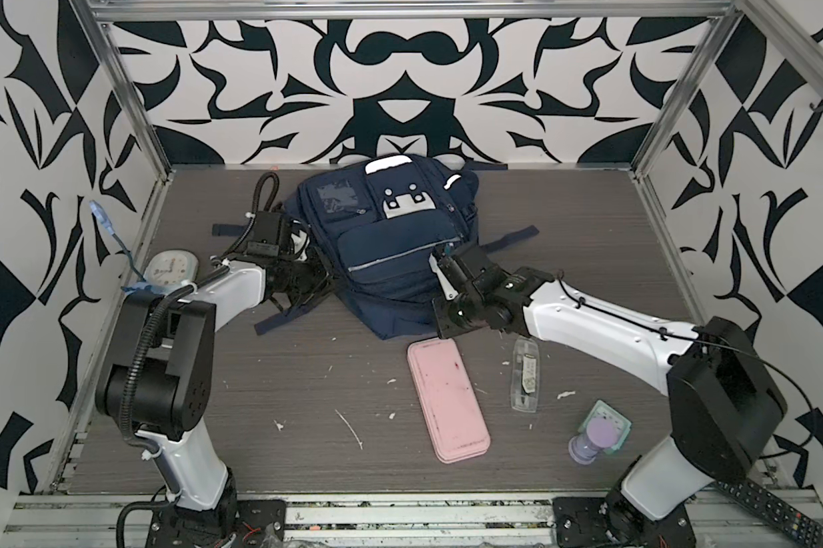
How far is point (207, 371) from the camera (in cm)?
53.1
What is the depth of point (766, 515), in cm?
75.8
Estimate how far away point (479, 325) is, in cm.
73.2
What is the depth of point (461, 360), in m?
0.91
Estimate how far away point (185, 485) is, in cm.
59.2
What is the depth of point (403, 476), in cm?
80.7
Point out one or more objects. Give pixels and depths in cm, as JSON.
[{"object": "clear plastic pen box", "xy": [525, 352], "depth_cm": 92.8}]
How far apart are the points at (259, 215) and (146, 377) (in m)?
0.34
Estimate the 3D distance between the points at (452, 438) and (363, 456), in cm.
14.9
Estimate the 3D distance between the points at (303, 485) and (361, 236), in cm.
45.9
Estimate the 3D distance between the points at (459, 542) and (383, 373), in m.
0.28
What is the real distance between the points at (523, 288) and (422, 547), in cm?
42.7
